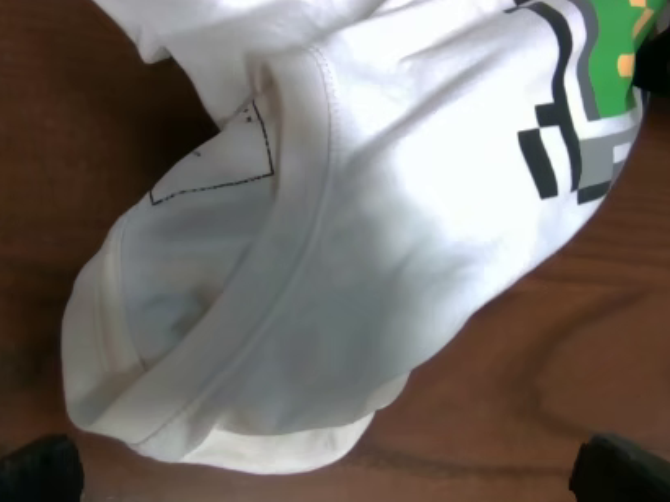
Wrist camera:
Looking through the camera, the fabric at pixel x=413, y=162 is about 17 cm away.
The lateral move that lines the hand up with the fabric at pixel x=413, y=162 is 3 cm to the right.
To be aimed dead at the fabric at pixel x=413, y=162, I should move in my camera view up.
